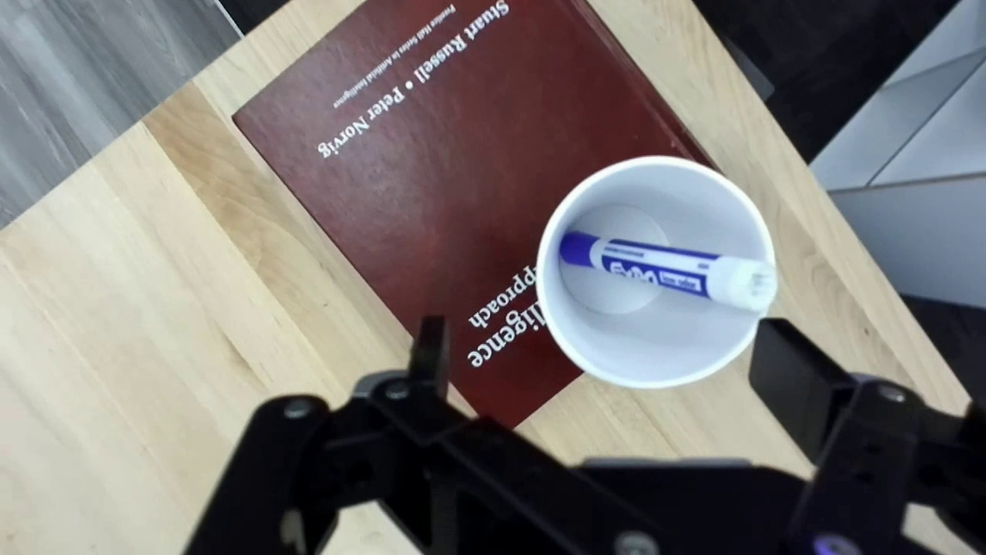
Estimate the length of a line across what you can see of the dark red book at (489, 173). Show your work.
Actual span ~ 19.2 cm
Edges: (364, 278), (628, 58)
Span in pixels = sqrt((628 - 364)**2 + (278 - 58)**2) = 344 px
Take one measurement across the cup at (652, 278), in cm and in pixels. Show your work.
Actual span ~ 8.6 cm
Edges: (636, 387), (670, 156)
Span in pixels = sqrt((670 - 636)**2 + (387 - 156)**2) = 233 px
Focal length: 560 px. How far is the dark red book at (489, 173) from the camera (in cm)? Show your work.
Depth = focal length * actual span / span in pixels = 560 * 19.2 / 344 = 31.3 cm
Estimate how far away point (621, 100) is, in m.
0.311
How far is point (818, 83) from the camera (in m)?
1.186
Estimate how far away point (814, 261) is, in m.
0.352
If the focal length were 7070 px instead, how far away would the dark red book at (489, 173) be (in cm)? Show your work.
Depth = focal length * actual span / span in pixels = 7070 * 19.2 / 344 = 394.6 cm
